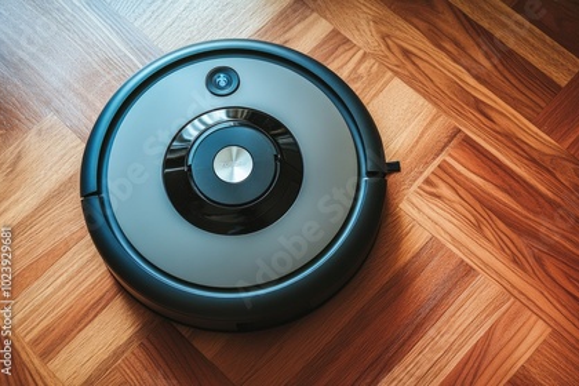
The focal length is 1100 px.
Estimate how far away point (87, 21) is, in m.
1.336
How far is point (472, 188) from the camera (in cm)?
128.2
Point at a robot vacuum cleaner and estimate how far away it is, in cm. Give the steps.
Location: (233, 184)
Edges: (82, 203), (396, 167)
Span in pixels = sqrt((396 - 82)^2 + (203 - 167)^2) = 316 px
True span: about 34.6 cm
Distance from the camera = focal length * true span / span in pixels = 1100 * 34.6 / 316 = 120.4 cm
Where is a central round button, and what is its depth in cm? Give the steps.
Location: (233, 164)
Edges: (188, 167), (277, 163)
Span in pixels = sqrt((277 - 188)^2 + (167 - 163)^2) = 89 px
True span: about 9.8 cm
Distance from the camera = focal length * true span / span in pixels = 1100 * 9.8 / 89 = 121.1 cm
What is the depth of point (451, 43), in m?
1.333
